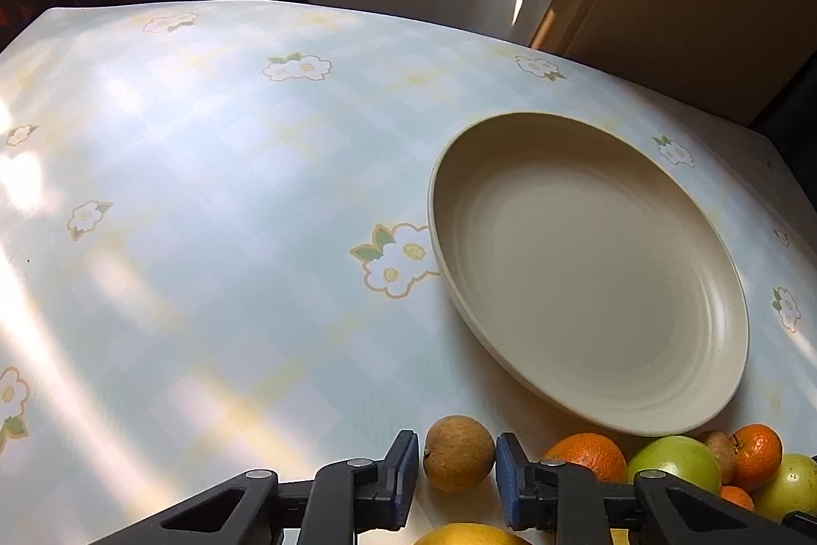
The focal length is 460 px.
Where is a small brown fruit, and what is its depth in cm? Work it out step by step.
Location: (460, 453)
Opposite edges: (459, 415), (459, 492)
Size in pixels = 492 - 415 = 77 px
Real size: about 2.7 cm
Depth = focal length * real size / size in pixels = 460 * 2.7 / 77 = 16.1 cm
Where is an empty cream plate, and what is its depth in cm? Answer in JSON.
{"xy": [617, 425], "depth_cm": 17.4}
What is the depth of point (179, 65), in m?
0.225
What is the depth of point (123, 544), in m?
0.055
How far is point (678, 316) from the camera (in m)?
0.246
